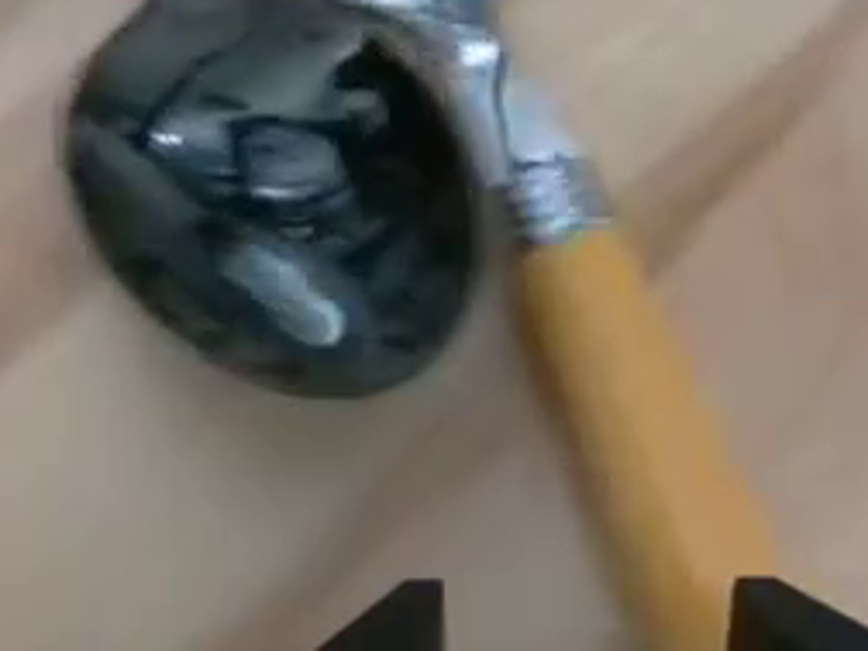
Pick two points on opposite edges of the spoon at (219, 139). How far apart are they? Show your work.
Actual size ≈ 3.5 cm
Edge pixels: (100, 249), (352, 19)
Apparent size = sqrt((352 - 100)^2 + (249 - 19)^2) = 341 px
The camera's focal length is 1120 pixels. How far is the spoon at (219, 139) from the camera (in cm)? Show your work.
Depth = focal length * actual size / apparent size = 1120 * 3.5 / 341 = 11.5 cm
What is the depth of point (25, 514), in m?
0.118
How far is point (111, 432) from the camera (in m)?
0.121
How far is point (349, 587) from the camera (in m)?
0.120
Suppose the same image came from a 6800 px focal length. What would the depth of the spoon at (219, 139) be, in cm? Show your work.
Depth = focal length * actual size / apparent size = 6800 * 3.5 / 341 = 69.8 cm
